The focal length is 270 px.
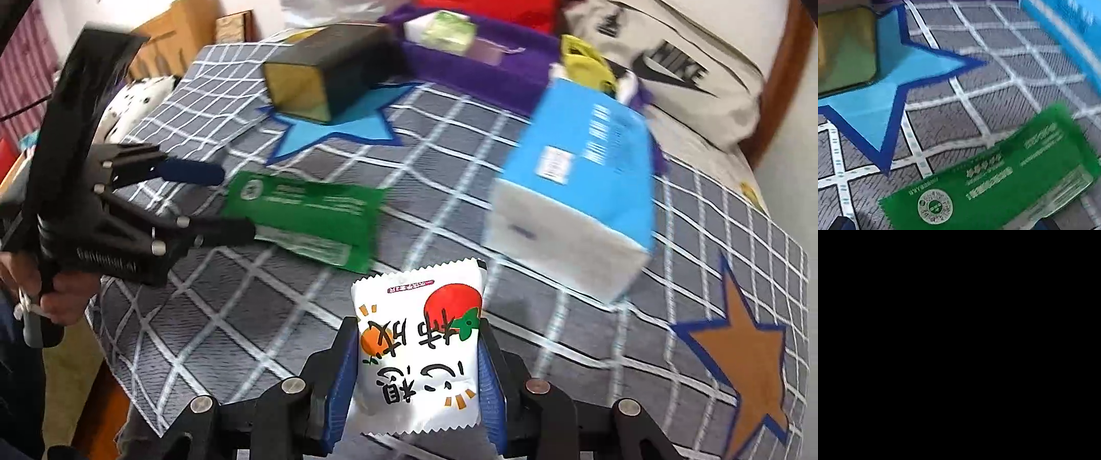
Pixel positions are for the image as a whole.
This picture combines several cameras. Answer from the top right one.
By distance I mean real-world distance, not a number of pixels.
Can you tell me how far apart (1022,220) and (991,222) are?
17 millimetres

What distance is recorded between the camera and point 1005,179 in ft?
0.448

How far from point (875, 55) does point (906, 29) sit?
2.70 inches

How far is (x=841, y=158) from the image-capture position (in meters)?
0.138

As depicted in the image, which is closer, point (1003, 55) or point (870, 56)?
point (870, 56)

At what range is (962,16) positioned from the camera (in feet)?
0.821

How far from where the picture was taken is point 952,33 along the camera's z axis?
0.748 feet

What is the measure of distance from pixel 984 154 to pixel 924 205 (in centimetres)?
4.2

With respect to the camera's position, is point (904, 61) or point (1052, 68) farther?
point (1052, 68)

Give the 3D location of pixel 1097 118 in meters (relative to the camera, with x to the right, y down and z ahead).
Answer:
(0.106, 0.000, 0.189)

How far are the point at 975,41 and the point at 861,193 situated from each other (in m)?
0.155

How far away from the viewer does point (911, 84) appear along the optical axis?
18.3 centimetres

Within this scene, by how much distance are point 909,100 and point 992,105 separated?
55 millimetres

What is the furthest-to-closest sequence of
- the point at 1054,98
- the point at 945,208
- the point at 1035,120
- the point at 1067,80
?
the point at 1067,80 → the point at 1054,98 → the point at 1035,120 → the point at 945,208

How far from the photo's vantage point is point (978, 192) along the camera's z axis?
13.0cm

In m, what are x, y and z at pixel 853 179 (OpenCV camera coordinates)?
(-0.055, 0.033, 0.130)

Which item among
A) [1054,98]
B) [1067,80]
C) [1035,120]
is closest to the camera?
[1035,120]

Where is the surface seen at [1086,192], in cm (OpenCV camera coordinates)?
(7.8, 4.5, 14.8)

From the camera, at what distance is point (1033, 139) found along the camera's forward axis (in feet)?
0.502

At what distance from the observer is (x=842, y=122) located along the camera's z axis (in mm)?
156

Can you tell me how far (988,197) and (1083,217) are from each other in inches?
2.41

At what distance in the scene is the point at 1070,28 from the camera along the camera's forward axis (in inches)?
8.78

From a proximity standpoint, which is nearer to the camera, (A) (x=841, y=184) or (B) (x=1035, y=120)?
(A) (x=841, y=184)
